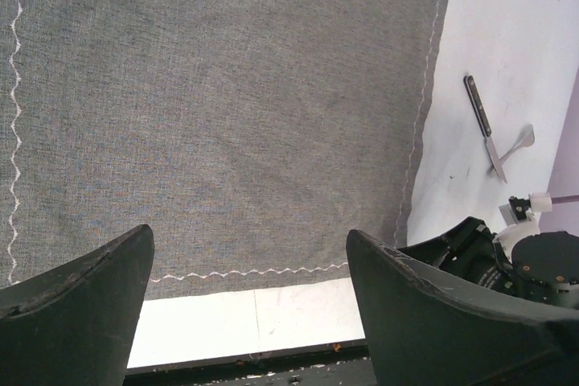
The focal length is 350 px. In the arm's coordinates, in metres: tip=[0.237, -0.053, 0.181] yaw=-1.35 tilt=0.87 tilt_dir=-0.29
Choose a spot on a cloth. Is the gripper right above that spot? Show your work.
Cloth: pixel (210, 120)
Going straight down, the gripper lands at: (147, 189)
Offset right in the picture ≈ 0.059 m
Offset up in the picture ≈ 0.059 m
Picture right, in the arm's axes = (cos(yaw), sin(yaw)) = (cos(-1.35), sin(-1.35)) = (0.219, -0.976)
Picture up, in the arm's axes = (-sin(yaw), cos(yaw)) = (0.976, 0.219)
Move = offset right × picture right + offset up × picture up = 0.059 × (0.219, -0.976) + 0.059 × (0.976, 0.219) = (0.071, -0.045) m
New position = tip + move = (0.237, -0.053) + (0.071, -0.045) = (0.308, -0.098) m
Distance to move = √(0.071² + (-0.045)²) = 0.084 m
Lined up (within 0.02 m)? 0.084 ≥ 0.02, so no
